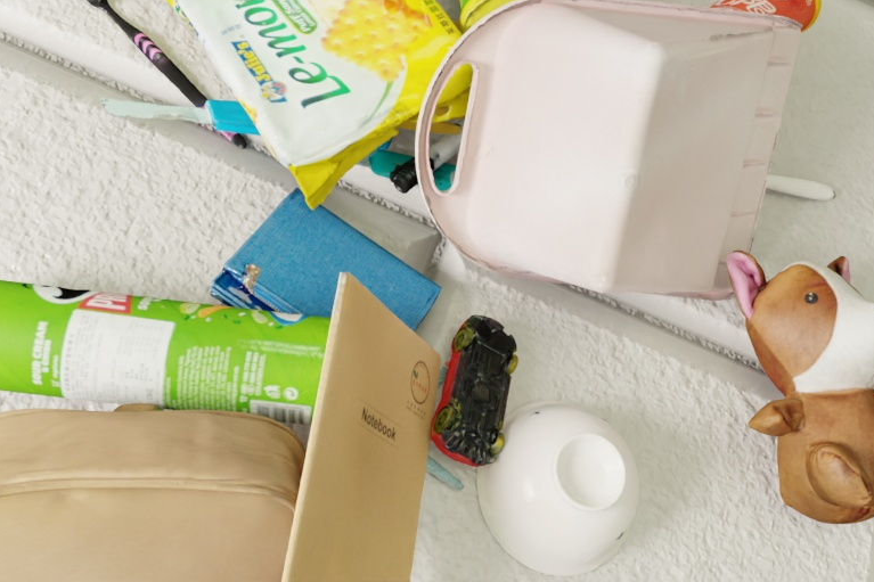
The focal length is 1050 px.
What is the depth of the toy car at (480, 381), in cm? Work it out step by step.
Endpoints: (487, 316), (462, 463)
Real span: about 10.3 cm
Span in pixels = sqrt((487 - 462)^2 + (463 - 316)^2) = 149 px
Depth = focal length * real span / span in pixels = 1050 * 10.3 / 149 = 72.6 cm
